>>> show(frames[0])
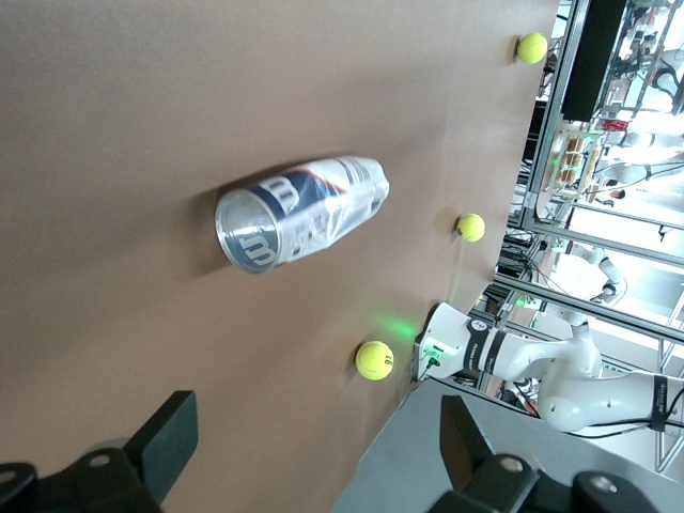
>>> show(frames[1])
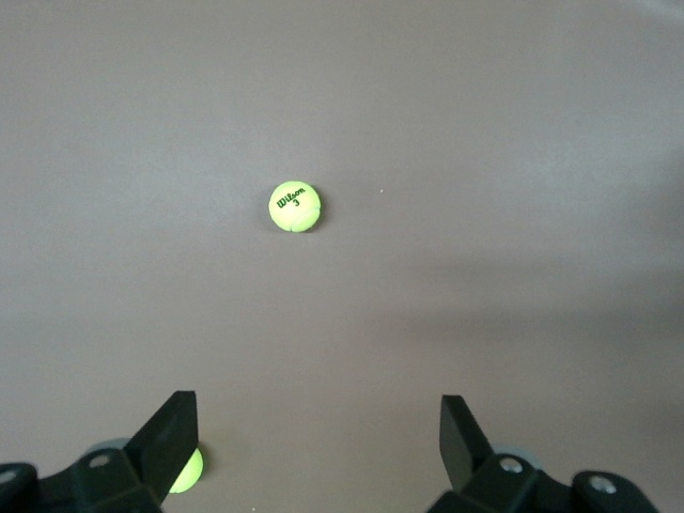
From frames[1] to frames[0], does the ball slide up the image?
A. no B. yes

A.

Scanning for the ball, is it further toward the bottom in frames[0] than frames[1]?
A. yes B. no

A.

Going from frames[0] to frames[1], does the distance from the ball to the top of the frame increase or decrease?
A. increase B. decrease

B.

